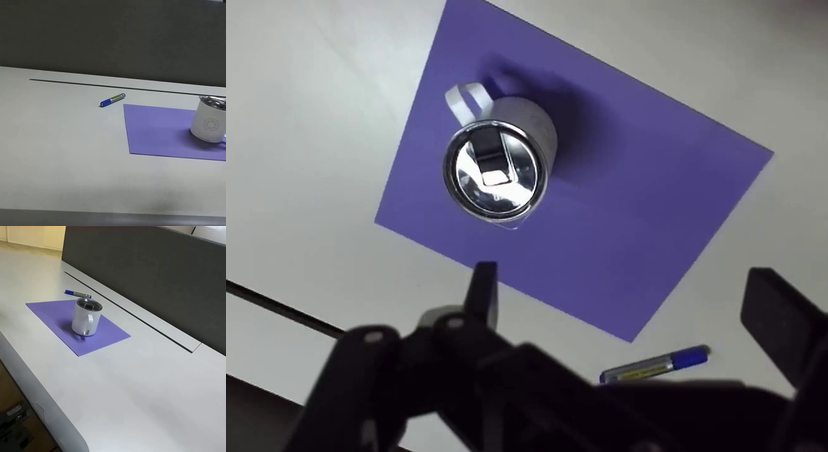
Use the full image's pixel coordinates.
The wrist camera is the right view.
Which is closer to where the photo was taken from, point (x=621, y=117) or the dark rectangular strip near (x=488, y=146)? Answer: the dark rectangular strip near (x=488, y=146)
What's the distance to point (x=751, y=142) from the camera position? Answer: approximately 43.0 centimetres
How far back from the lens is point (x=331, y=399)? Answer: approximately 8.8 centimetres
